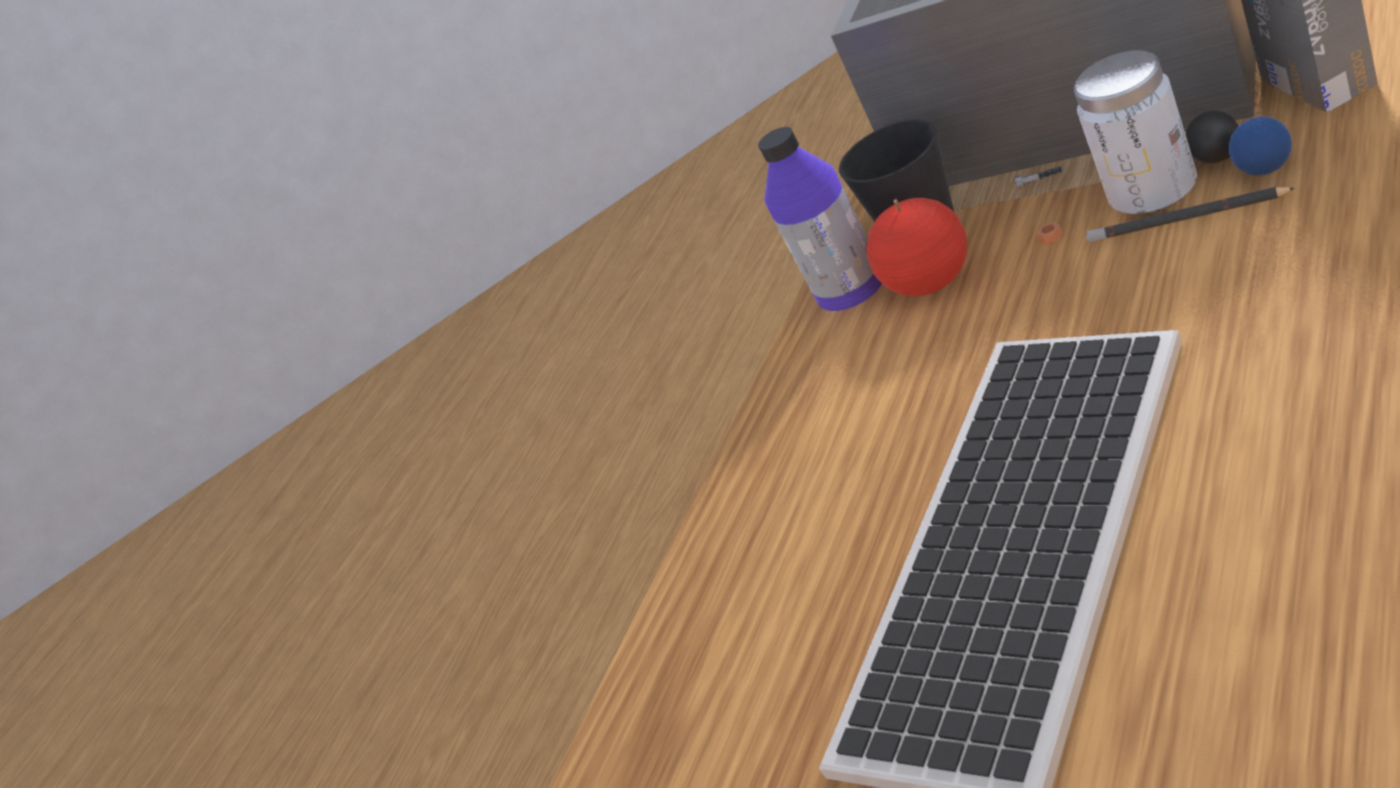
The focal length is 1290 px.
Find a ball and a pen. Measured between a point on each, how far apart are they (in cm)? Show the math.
Ball: at (1210, 136), depth ≈ 97.2 cm
Pen: at (1187, 213), depth ≈ 95.7 cm
Offset across the image ≈ 6.5 cm
Depth offset = 97.2 − 95.7 = 1.5 cm
Straight-line distance = √(offset across the image² + depth offset²) = √(6.5² + 1.5²) = 6.7 cm
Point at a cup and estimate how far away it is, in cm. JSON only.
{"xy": [891, 157], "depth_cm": 112.5}
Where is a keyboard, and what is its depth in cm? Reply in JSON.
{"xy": [1009, 571], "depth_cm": 76.5}
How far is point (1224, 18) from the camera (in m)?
0.97
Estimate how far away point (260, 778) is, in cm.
241.9
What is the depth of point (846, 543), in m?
0.87
